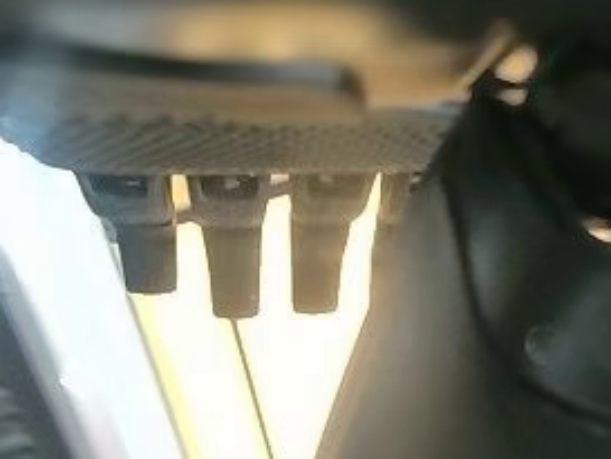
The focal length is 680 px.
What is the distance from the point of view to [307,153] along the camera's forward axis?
8.1cm

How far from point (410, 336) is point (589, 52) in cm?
2.5

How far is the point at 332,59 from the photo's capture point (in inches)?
2.19

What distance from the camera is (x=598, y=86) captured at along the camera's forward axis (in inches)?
2.10

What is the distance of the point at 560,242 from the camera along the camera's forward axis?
5.0 centimetres

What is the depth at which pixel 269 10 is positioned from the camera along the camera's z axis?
5.1 centimetres

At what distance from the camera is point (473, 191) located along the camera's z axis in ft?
0.178

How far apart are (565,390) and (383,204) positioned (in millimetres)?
53

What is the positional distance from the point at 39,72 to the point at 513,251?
4.0 centimetres

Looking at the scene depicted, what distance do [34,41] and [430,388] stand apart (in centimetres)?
4.1

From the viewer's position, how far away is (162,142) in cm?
7.5

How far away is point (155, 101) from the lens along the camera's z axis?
63 mm

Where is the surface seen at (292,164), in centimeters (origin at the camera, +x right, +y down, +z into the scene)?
(-0.2, -0.7, 8.5)

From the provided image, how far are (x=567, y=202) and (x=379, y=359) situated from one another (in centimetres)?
2.1

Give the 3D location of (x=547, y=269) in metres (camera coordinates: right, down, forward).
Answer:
(0.018, 0.003, 0.050)

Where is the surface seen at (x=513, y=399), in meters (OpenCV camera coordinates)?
(0.016, 0.013, 0.052)

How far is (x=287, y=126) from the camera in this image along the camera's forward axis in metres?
0.073
